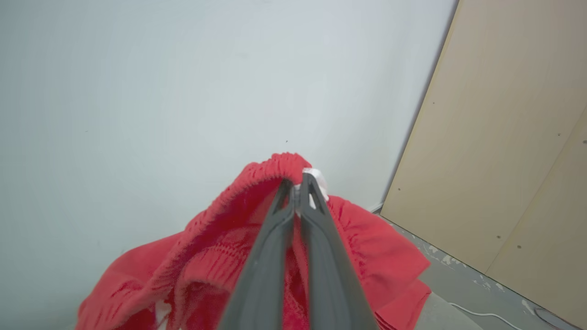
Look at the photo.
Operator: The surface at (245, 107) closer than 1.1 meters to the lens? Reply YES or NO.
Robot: YES
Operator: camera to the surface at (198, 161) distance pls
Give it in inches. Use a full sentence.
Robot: The distance from the camera to the surface at (198, 161) is 18.9 inches.
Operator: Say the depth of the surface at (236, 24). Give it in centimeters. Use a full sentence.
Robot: From the viewpoint of this photo, the surface at (236, 24) is 40.3 centimeters away.
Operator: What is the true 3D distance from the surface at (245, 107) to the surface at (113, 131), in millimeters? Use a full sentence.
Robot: A straight line from the surface at (245, 107) to the surface at (113, 131) would be 253 millimeters long.
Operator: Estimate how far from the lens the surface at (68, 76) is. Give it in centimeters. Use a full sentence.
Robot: Relative to the camera, the surface at (68, 76) sits at a depth of 28.6 centimeters.
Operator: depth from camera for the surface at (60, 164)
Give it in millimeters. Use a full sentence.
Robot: The estimated depth of the surface at (60, 164) from the camera is 320 millimeters.
